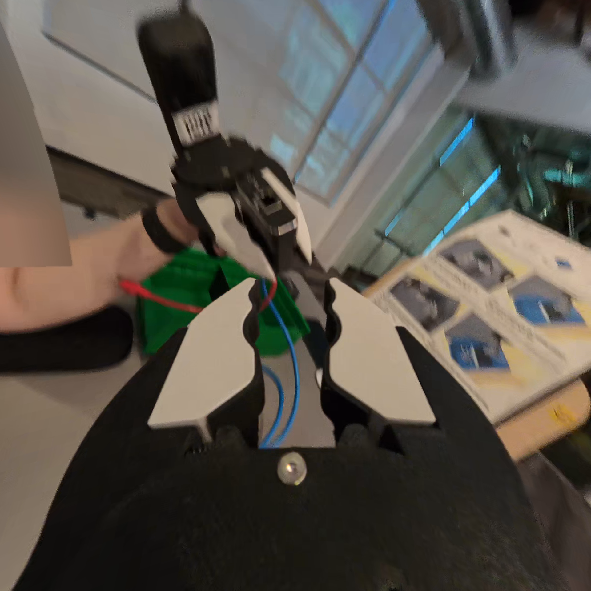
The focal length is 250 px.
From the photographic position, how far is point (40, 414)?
0.278 m

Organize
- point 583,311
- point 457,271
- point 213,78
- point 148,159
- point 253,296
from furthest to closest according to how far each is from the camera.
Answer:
point 148,159 > point 457,271 > point 583,311 > point 213,78 > point 253,296

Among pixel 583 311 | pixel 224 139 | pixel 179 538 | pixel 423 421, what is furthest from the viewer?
pixel 583 311

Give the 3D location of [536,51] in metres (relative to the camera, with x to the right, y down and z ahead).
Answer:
(2.243, -2.266, 2.306)

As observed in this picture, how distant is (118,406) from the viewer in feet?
0.217

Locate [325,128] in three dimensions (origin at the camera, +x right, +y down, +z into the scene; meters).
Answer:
(0.355, -1.953, 2.905)

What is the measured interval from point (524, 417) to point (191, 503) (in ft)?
1.512

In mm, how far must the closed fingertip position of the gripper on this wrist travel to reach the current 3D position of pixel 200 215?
109

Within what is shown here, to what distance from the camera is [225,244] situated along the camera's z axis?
0.621ft

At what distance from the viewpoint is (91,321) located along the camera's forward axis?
36.8cm

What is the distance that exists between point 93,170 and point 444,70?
3849 millimetres

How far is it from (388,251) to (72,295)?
4745 millimetres

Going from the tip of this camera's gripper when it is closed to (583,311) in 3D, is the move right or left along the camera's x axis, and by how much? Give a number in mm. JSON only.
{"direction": "right", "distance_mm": 421}

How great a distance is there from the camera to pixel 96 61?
1874mm

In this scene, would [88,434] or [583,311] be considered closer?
[88,434]

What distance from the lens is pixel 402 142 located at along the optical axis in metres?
3.089

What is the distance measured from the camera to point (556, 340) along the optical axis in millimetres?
355

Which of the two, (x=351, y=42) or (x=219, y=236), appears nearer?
(x=219, y=236)

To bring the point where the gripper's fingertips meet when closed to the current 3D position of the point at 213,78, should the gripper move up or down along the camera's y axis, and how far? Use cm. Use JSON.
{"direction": "up", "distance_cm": 15.2}

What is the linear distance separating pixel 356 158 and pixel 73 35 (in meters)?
2.844

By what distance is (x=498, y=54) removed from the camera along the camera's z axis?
231.1 cm

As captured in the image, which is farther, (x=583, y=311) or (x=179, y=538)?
(x=583, y=311)

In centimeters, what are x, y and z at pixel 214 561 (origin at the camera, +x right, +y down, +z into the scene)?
(-1.3, 4.2, 3.9)

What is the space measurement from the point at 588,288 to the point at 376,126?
3.521 meters

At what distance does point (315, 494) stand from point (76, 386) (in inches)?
15.70

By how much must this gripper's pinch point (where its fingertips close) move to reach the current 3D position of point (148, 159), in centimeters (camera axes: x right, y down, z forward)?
(-141.1, -129.4, 223.3)

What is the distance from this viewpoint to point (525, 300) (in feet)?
1.304
